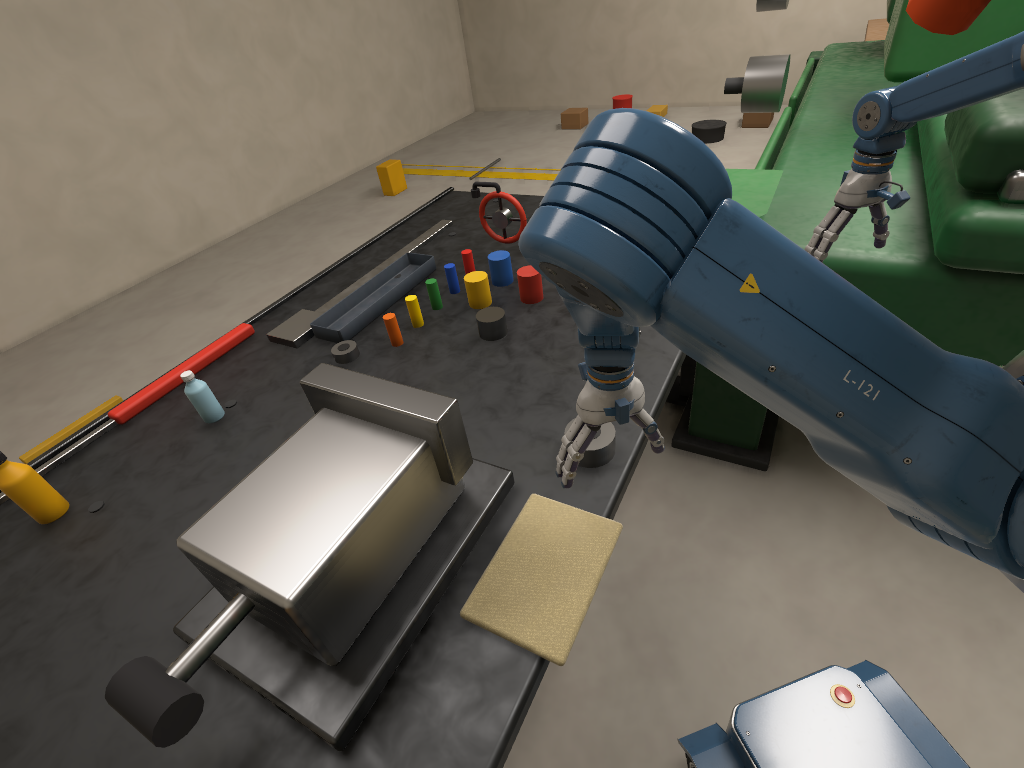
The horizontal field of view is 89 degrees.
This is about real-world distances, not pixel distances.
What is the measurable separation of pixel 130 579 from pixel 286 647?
40.8cm

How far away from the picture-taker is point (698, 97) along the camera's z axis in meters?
6.14

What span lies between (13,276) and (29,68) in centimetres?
134.5

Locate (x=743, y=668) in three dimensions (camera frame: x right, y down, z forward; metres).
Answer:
(0.648, 0.797, 1.454)

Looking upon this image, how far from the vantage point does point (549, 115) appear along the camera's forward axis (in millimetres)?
6814

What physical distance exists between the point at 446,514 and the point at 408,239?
1.40m

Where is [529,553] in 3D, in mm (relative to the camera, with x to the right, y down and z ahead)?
(29, 285, 874)

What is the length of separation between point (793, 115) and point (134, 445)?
339.5 centimetres

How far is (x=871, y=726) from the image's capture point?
109.6cm

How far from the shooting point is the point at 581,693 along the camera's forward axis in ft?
4.78

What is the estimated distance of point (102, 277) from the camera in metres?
3.95

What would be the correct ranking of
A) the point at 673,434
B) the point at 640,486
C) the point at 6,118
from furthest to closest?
the point at 6,118 → the point at 673,434 → the point at 640,486

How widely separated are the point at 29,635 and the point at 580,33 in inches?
290.00

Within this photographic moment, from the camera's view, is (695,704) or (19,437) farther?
(19,437)

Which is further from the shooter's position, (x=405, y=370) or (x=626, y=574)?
(x=626, y=574)

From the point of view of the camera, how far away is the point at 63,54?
3488 millimetres

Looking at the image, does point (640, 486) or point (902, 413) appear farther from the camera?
point (640, 486)

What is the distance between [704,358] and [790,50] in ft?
22.45

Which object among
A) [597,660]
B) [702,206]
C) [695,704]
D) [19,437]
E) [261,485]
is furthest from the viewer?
[19,437]

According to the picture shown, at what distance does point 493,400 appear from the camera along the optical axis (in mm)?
1217

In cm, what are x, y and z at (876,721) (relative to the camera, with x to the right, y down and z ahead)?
(77.3, 71.6, 110.2)

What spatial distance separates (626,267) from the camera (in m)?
0.27

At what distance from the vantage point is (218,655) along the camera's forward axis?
779mm
